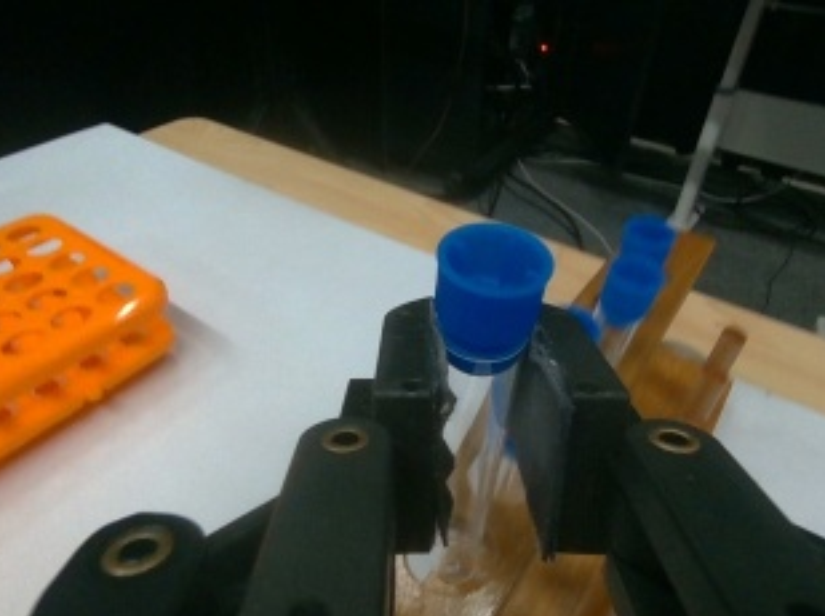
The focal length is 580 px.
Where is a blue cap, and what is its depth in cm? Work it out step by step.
Position in the image: (495, 260)
Endpoints: (493, 225), (493, 372)
Apparent span = 372 - 225 = 147 px
Actual span ≈ 1.9 cm
Distance = focal length * actual span / apparent span = 580 * 1.9 / 147 = 7.5 cm
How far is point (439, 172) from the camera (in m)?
1.629
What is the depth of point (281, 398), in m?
0.296
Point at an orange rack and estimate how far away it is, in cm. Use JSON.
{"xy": [9, 326], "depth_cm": 26.8}
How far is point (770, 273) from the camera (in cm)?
147.9
